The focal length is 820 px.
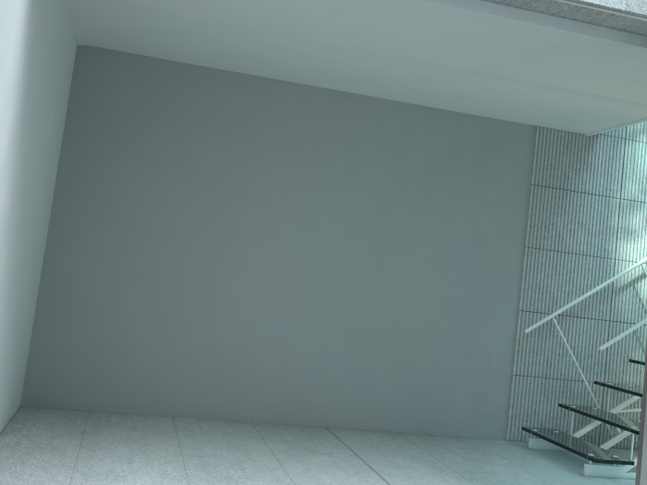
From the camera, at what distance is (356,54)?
4.08 m

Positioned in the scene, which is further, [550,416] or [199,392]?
[550,416]

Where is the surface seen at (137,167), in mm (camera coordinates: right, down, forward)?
(-1051, -429, 4673)

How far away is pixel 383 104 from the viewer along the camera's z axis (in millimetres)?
5000

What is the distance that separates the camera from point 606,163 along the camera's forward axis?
17.5ft

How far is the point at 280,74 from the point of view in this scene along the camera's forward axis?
4.72 metres

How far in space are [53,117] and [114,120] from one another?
0.65m

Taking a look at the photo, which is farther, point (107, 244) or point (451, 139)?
point (451, 139)

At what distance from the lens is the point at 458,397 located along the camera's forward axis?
5.09m

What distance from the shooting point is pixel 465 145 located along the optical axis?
201 inches

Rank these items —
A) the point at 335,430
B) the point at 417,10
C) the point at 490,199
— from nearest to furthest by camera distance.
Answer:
the point at 417,10 → the point at 335,430 → the point at 490,199

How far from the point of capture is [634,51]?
11.4 ft

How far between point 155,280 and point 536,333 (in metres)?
2.38

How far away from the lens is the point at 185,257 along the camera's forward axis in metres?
4.72

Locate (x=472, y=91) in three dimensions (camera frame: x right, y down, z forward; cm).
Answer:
(84, -85, 453)

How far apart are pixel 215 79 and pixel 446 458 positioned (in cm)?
249

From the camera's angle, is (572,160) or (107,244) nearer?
(107,244)

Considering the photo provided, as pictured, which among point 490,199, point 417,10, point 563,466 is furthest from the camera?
point 490,199

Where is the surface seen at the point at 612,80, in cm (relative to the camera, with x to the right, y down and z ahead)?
(143, -80, 397)

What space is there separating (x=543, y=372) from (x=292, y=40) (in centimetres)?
268

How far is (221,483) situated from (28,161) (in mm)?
1530

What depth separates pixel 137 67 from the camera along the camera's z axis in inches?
184

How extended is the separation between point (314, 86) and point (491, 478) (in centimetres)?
243
